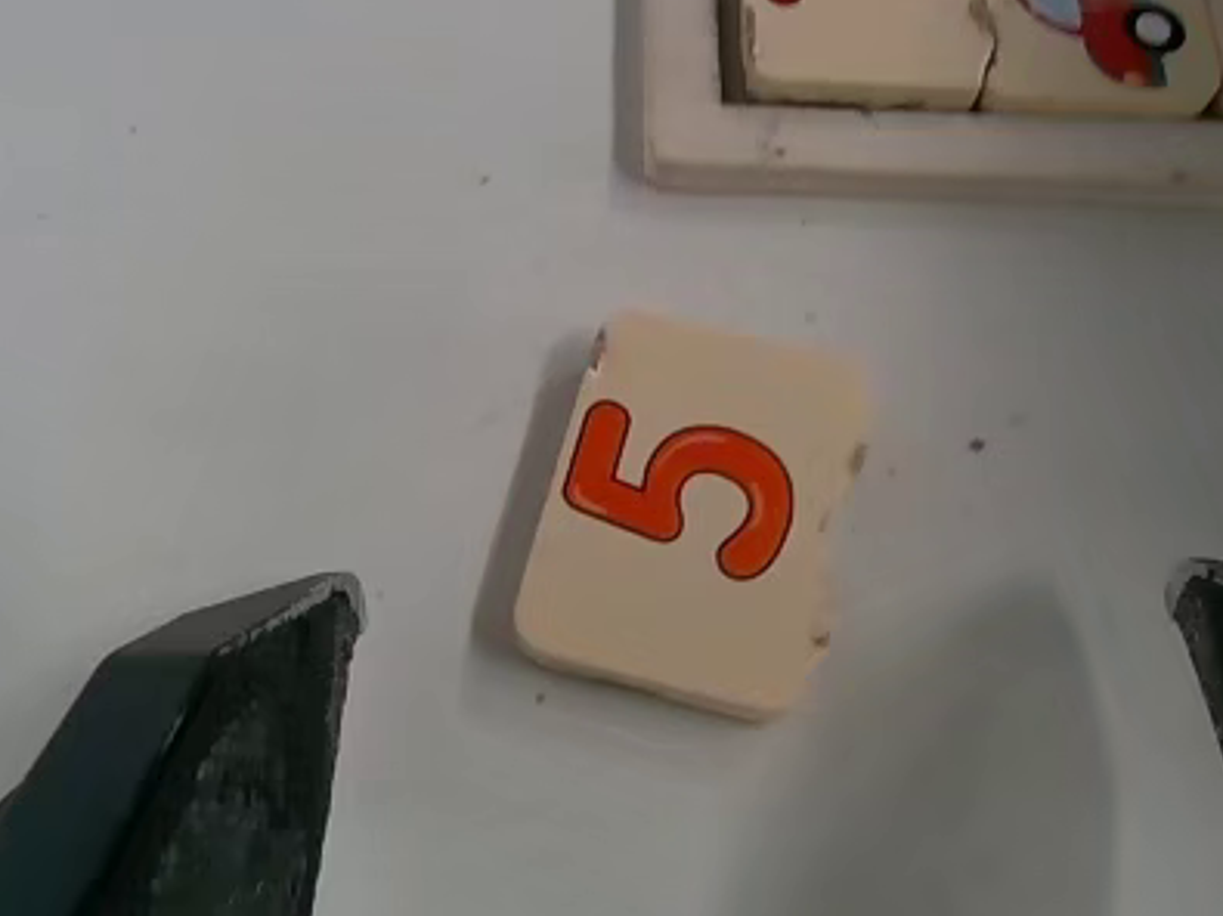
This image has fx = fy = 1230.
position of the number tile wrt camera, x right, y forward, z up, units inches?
(0.1, 4.4, -0.4)
